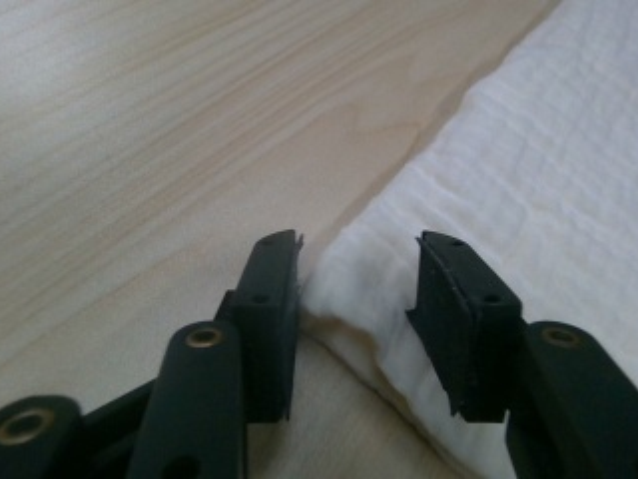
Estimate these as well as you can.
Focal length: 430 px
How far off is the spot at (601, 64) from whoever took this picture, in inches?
7.7
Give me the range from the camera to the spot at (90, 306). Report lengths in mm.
104
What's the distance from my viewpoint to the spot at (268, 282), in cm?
7.8
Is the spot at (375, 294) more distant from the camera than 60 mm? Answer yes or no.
Yes.
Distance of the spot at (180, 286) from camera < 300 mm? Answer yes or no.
Yes.
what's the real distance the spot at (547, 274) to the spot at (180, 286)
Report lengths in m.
0.097
